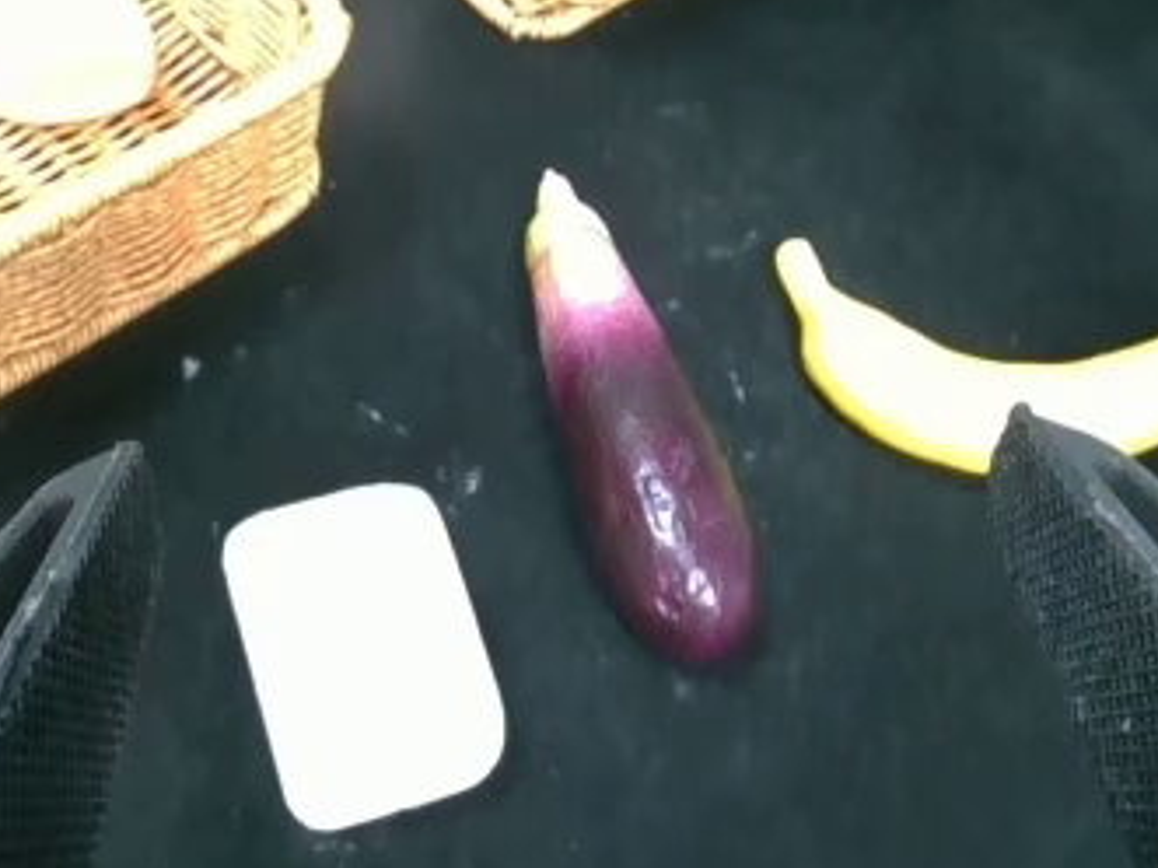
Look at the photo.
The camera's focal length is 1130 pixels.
(1) Is the eggplant the wrong answer to 'which is more to the left in this image, the eggplant or the soap bar?'
a. yes b. no
Solution: a.
(2) Which way should I slide the crop box to centre the soap bar, right or left?
a. right b. left
Solution: b.
(3) With scissors working up from the picture's bottom, which of the soap bar or the eggplant do they reach first?
a. the soap bar b. the eggplant
Solution: a.
(4) If the picture were flipped upside down, would the eggplant be above the soap bar?
a. no b. yes
Solution: a.
